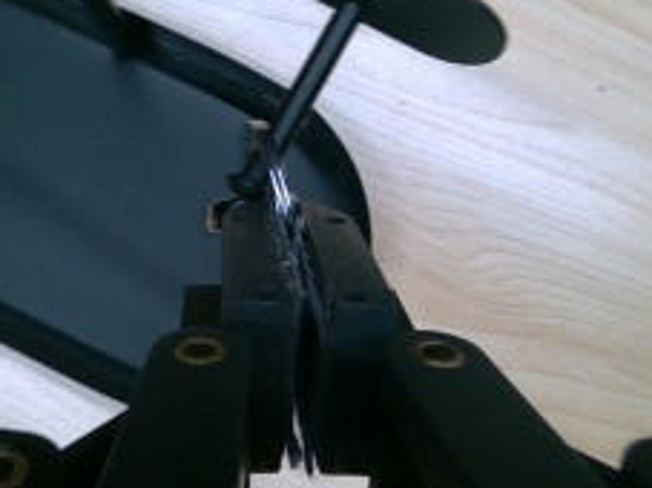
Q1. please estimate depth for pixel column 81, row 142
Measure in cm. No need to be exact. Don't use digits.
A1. Twenty-eight centimetres.

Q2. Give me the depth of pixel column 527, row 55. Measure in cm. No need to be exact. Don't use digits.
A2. Thirty-one centimetres.

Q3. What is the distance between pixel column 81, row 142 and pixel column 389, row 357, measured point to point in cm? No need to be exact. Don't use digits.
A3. Twenty-five centimetres.

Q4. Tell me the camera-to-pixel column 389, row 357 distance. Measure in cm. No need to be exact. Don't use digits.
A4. Eight centimetres.

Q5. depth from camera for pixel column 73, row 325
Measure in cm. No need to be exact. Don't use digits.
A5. Twenty-eight centimetres.

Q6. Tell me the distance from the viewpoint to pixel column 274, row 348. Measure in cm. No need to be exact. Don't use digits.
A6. Eight centimetres.

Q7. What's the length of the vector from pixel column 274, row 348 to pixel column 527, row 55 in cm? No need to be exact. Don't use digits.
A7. Twenty-seven centimetres.

